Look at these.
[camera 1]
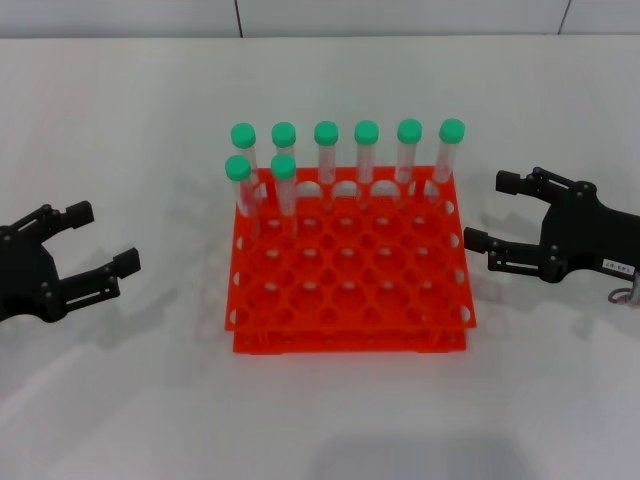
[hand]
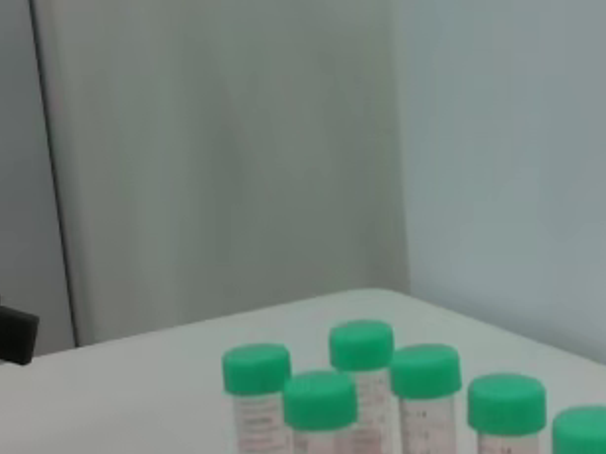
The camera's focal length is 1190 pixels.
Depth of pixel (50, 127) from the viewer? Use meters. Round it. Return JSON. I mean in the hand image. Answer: {"value_m": 1.7}
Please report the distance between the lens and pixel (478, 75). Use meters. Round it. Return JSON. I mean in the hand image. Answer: {"value_m": 0.8}
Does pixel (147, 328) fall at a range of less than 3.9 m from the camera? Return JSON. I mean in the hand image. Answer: {"value": true}
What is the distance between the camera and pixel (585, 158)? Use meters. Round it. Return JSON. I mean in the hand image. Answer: {"value_m": 0.7}
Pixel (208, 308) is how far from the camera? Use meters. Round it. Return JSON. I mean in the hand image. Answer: {"value_m": 1.4}
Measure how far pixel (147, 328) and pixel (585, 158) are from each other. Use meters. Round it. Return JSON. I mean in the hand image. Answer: {"value_m": 1.0}
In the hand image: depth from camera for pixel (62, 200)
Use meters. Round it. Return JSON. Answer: {"value_m": 1.7}
